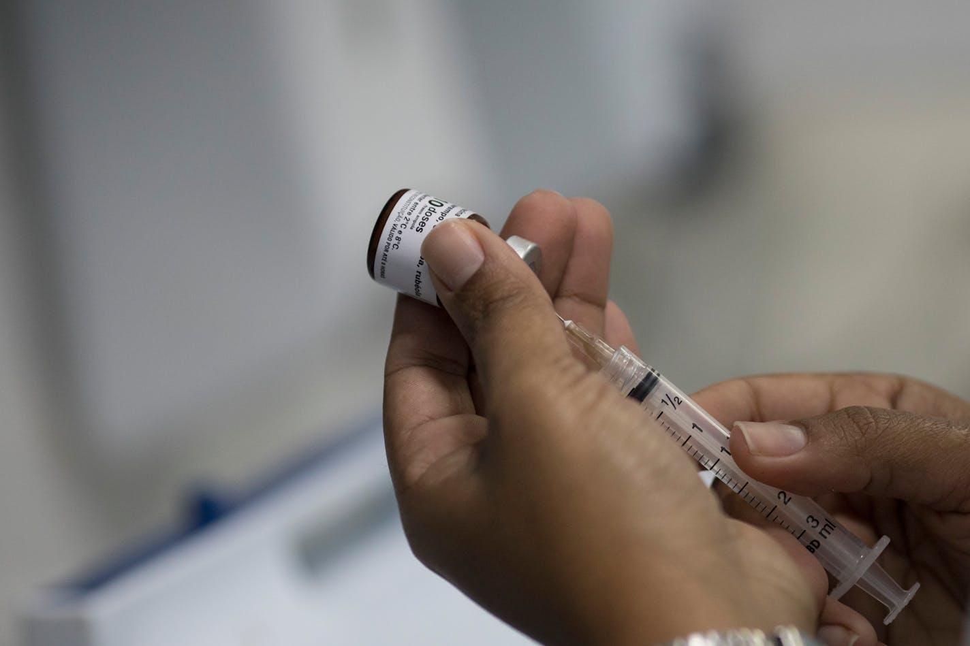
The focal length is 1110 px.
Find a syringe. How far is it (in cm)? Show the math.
Pixel: (752, 491)
Opposite edges: (560, 316), (903, 607)
Span in the image = √((903 − 560)² + (607 − 316)²) = 450 px
Actual span ≈ 10.2 cm
Depth = focal length × actual span ÷ span in the image = 1110 × 10.2 ÷ 450 = 25.2 cm
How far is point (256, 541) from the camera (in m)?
0.311
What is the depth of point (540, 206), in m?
0.266
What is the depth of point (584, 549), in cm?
20.0
